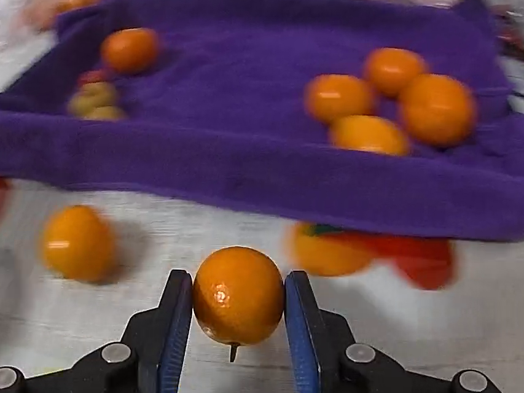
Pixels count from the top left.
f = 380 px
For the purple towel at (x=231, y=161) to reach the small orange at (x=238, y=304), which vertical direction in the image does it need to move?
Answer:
down
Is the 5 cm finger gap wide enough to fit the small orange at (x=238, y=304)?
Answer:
yes
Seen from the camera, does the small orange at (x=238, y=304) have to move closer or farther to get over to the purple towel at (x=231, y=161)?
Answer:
farther
